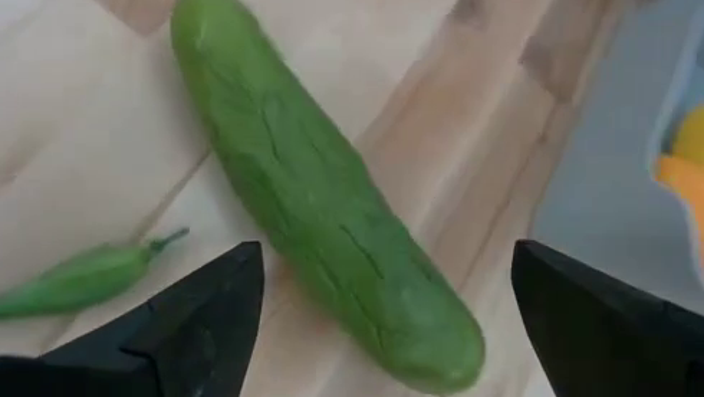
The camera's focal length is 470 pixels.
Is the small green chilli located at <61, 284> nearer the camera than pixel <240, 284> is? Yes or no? No.
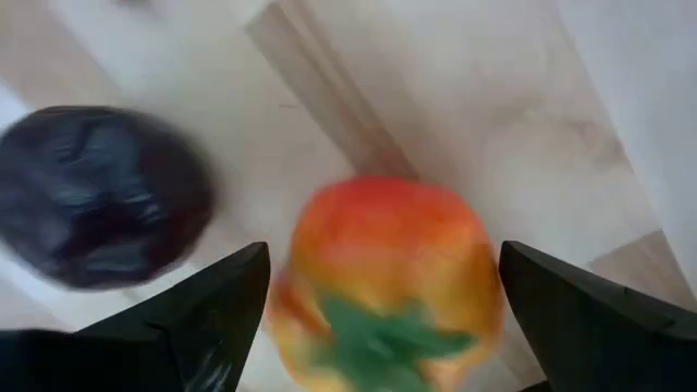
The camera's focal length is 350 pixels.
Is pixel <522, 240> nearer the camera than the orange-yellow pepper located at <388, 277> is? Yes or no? No.
